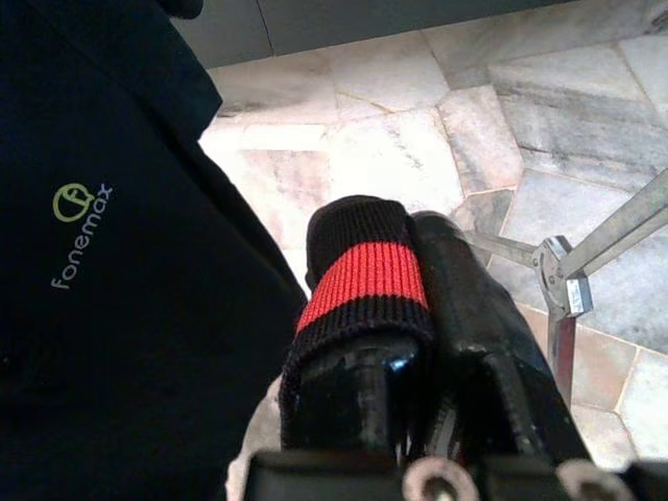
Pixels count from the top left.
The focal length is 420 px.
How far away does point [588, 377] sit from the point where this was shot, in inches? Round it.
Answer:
Around 26in
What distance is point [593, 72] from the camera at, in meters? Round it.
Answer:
Around 0.90m
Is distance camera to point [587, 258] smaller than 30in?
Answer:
Yes
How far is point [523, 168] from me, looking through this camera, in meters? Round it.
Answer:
Around 0.83m
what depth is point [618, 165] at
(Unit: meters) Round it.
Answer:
Around 0.80m
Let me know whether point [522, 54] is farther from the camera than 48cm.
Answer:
Yes
